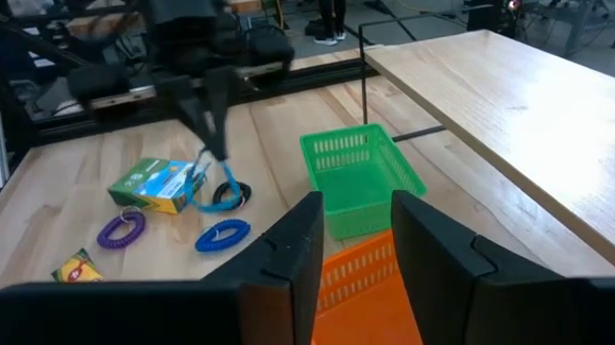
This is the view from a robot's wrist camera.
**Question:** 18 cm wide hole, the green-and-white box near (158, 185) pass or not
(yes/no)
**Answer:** Yes.

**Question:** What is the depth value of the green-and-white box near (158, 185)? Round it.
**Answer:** Roughly 44 cm from the viewpoint.

